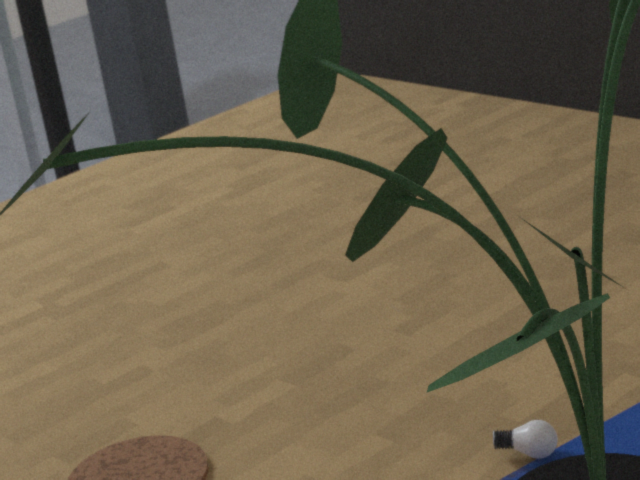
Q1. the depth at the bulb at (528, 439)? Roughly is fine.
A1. Around 800 millimeters

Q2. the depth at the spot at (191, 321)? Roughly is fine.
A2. Around 1049 millimeters

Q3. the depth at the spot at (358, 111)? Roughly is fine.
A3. Around 1462 millimeters

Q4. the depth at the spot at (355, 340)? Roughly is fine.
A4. Around 982 millimeters

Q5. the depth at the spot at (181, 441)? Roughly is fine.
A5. Around 880 millimeters

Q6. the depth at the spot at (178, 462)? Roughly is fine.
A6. Around 857 millimeters

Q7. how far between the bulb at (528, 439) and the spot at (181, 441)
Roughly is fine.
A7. Around 223 millimeters

